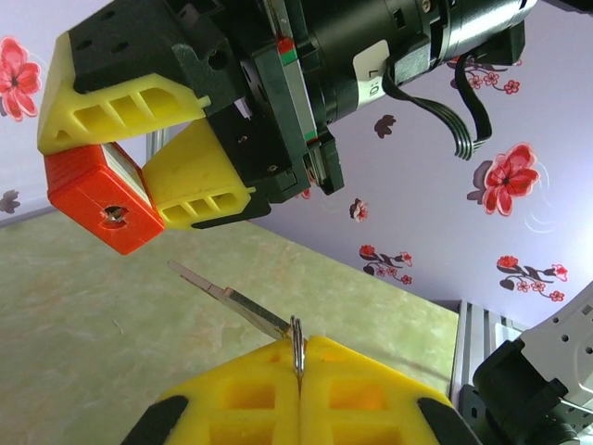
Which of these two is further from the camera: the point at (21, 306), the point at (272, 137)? It's the point at (21, 306).
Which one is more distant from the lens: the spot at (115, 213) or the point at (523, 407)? The point at (523, 407).
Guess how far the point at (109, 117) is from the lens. 0.118 meters from the camera.
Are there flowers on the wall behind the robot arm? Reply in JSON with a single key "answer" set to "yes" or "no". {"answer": "yes"}
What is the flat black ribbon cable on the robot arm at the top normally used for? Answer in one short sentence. It carries power or signals between electronic parts.
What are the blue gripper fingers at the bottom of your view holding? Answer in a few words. The fingers are yellow, not blue; they hold a thin metal item by a ring.
